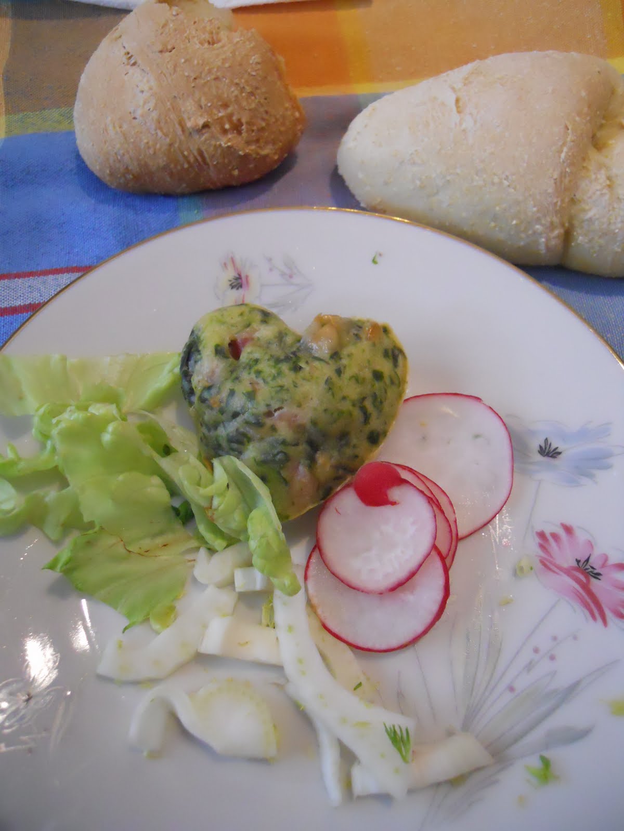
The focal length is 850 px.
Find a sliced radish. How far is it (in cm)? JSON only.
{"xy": [455, 452], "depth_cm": 25.0}
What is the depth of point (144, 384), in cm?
26.4
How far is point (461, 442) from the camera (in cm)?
25.0
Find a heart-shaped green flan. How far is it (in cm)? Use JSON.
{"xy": [292, 397], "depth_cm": 22.8}
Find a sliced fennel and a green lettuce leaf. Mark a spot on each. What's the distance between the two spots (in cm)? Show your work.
Sliced fennel: at (338, 700), depth ≈ 21.1 cm
Green lettuce leaf: at (229, 505), depth ≈ 22.8 cm
Difference across the image ≈ 5.5 cm
Depth difference = 22.8 − 21.1 = 1.7 cm
Total distance = √(difference across the image² + depth difference²) = √(5.5² + 1.7²) = 5.8 cm
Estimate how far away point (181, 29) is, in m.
0.323
